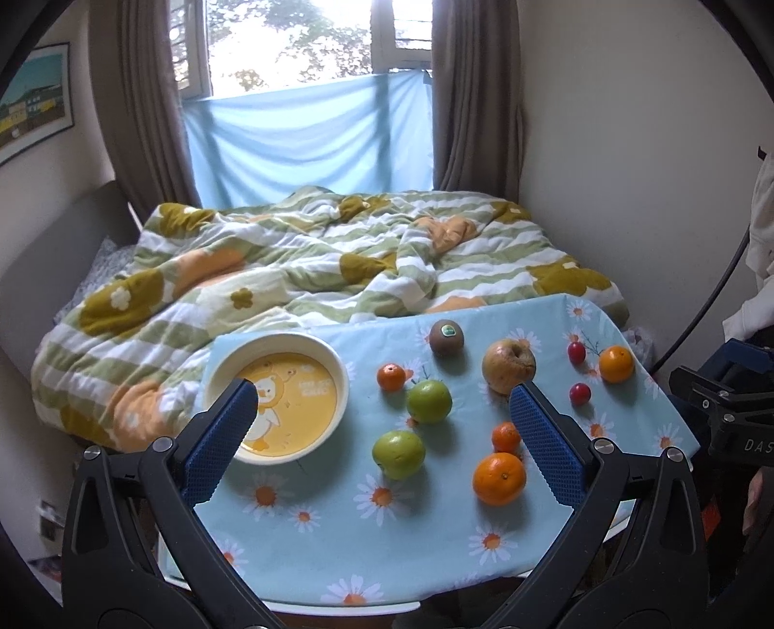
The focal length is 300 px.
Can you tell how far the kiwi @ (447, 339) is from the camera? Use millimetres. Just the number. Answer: 401
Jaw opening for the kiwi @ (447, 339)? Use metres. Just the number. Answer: 0.049
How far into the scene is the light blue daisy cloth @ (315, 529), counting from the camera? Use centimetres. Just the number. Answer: 23.8
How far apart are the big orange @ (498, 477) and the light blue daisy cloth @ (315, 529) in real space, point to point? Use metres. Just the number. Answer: 0.198
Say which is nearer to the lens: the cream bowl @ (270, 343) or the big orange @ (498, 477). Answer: big orange
